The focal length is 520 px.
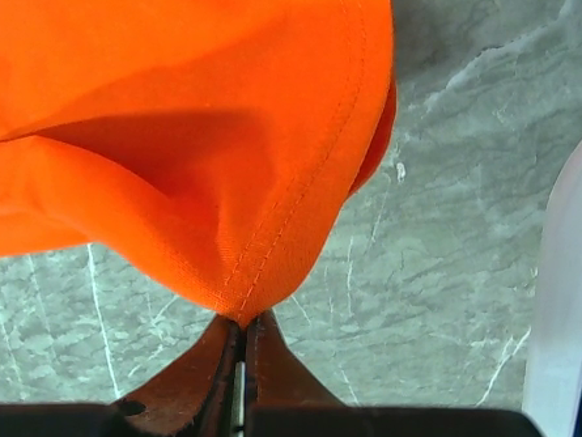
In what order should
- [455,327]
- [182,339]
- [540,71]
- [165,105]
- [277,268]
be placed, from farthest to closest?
[182,339] → [455,327] → [165,105] → [540,71] → [277,268]

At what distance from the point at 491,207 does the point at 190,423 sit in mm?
193

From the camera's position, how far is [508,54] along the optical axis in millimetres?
193

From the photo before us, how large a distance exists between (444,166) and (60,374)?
29.1 cm

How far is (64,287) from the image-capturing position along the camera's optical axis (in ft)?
0.98

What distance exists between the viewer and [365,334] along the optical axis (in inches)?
10.88

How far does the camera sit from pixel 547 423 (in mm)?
140

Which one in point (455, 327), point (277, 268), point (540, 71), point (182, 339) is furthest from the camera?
point (182, 339)

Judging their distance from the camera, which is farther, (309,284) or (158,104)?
(309,284)

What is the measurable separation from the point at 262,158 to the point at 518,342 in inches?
6.36

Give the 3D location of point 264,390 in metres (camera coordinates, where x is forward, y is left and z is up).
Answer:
(0.081, 0.004, -0.028)

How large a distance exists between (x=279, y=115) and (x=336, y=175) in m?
0.04

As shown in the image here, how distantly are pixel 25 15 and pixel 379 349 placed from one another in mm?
234

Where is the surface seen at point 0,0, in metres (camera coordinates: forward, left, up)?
(0.210, 0.120, 0.090)

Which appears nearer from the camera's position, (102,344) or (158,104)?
(158,104)

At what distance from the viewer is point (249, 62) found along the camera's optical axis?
8.19 inches

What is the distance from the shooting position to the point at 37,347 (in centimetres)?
33.6

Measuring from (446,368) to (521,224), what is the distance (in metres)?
0.10

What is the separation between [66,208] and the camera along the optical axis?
23.4cm

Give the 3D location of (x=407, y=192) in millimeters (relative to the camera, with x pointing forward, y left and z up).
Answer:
(229, -51, 11)

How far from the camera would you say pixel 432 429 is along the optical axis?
0.107ft

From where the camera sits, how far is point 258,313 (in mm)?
129
